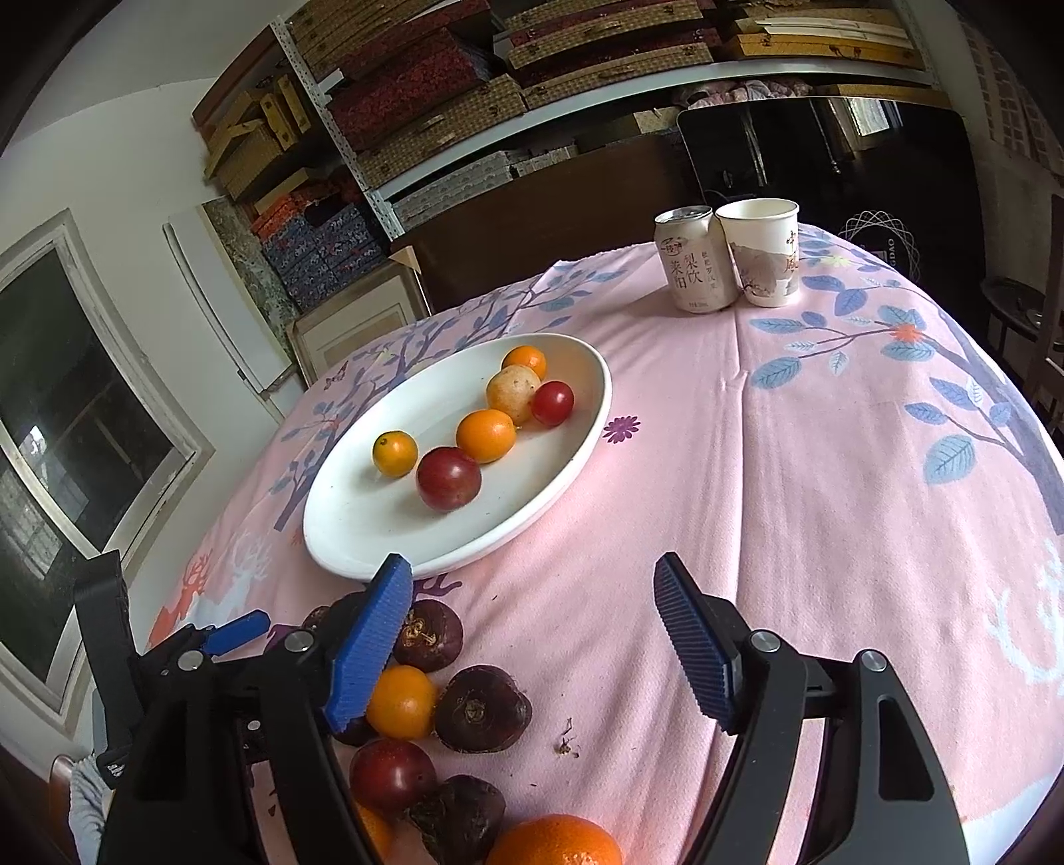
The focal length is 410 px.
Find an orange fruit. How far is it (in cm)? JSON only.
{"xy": [400, 700], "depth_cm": 15.1}
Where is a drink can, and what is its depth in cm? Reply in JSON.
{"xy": [691, 259], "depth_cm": 29.9}
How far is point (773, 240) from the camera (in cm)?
24.8
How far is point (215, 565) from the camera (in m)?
0.365
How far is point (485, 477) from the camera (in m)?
0.281
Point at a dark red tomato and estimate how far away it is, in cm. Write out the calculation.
Pixel: (448, 478)
Edges: (433, 448), (462, 506)
Apparent span = √((462 − 433)² + (506 − 448)²) = 65 px
Physical span ≈ 4.1 cm
Distance = focal length × physical span ÷ apparent span = 410 × 4.1 ÷ 65 = 25.9 cm
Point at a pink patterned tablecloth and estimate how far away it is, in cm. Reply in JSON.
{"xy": [830, 466], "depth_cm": 17.0}
